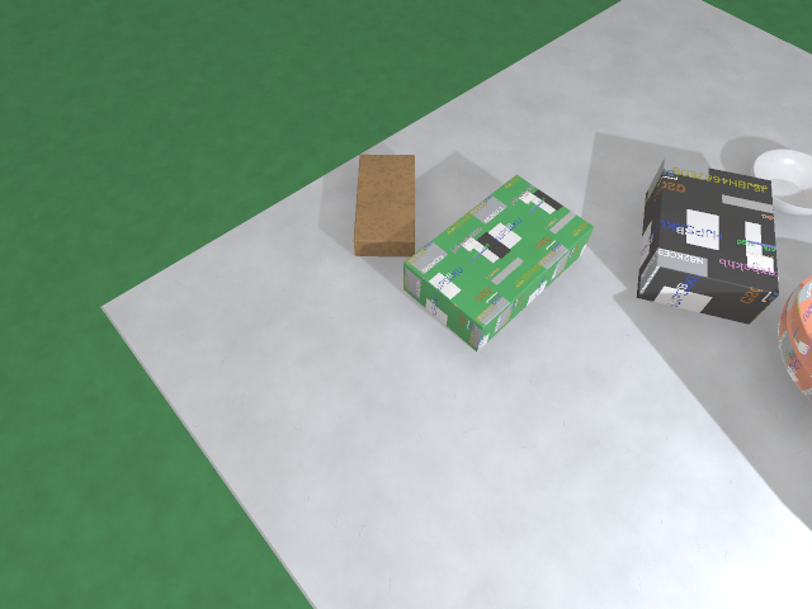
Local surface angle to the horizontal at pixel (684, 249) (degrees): 0
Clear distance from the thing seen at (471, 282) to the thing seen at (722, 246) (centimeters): 5.8
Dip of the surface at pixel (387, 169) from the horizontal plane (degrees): 0
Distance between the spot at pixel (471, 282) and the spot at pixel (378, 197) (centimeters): 14.9
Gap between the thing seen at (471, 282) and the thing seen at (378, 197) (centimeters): 2.1
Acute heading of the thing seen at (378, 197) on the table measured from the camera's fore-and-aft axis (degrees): 1
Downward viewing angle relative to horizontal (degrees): 57
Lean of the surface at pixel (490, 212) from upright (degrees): 90
